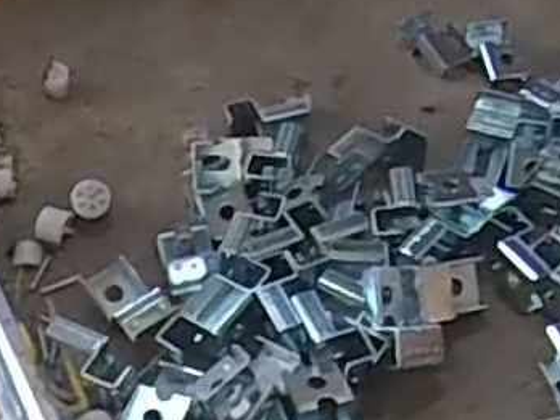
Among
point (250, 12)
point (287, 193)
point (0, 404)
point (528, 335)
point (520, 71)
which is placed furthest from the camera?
point (250, 12)

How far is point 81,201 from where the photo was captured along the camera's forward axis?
88.0 centimetres

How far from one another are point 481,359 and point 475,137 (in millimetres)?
246

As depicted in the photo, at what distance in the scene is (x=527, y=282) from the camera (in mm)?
803

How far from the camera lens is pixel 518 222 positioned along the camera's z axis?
82.2 cm

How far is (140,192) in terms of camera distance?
94.5 centimetres

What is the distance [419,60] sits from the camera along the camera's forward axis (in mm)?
1067

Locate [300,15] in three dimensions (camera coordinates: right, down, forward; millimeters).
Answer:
(23, -229, 1136)

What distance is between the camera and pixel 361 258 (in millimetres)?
814

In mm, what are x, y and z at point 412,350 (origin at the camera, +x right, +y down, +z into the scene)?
(102, 107, 737)

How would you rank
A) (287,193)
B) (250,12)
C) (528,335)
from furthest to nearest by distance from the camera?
(250,12), (287,193), (528,335)

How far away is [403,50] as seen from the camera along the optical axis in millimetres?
1079

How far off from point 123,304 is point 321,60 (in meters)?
0.401

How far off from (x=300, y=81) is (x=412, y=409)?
43.8 centimetres

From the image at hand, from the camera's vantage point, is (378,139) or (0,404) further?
(378,139)

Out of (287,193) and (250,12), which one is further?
(250,12)

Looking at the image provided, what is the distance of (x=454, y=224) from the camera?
85.1cm

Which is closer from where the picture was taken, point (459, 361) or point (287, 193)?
point (459, 361)

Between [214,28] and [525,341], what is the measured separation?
0.533 metres

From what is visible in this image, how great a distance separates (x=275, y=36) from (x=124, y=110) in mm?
205

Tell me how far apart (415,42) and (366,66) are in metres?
0.061

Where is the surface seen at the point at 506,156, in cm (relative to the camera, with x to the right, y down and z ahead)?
(21.5, -5.0, 92.1)

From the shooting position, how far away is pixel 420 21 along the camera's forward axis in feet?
3.490
